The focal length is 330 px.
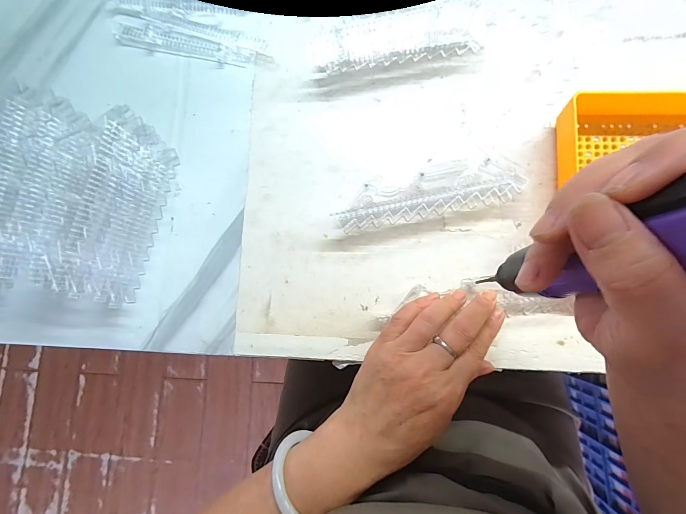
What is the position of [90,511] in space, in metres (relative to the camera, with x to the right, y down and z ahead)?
(-0.778, 0.785, 1.025)

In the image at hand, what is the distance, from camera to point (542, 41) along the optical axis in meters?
0.32

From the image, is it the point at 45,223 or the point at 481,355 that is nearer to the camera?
the point at 481,355

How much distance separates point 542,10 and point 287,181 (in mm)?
301

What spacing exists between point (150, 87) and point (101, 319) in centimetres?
25.5

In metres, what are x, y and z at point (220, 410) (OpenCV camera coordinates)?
(-0.378, 0.474, 1.025)

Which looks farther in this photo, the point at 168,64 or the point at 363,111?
the point at 168,64

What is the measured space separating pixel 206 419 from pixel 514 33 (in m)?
1.17

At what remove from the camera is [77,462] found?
105.1 cm

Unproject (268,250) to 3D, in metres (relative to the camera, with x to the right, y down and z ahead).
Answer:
(-0.074, -0.006, 0.328)

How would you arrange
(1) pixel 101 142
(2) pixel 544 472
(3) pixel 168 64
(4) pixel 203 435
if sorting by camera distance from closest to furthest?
(1) pixel 101 142 → (2) pixel 544 472 → (3) pixel 168 64 → (4) pixel 203 435

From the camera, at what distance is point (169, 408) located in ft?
3.46

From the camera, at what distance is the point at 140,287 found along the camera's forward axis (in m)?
0.34

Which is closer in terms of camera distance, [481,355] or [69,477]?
[481,355]

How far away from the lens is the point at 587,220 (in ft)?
0.38

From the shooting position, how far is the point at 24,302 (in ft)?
1.13

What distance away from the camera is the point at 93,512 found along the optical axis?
1.02m

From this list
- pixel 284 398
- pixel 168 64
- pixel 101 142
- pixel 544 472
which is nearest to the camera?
pixel 101 142

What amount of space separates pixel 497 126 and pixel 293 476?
0.35 m

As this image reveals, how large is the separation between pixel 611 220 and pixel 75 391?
4.730ft

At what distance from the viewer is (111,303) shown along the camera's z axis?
32.5 cm

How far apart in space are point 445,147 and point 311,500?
0.32 meters

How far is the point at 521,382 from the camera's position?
46.2cm
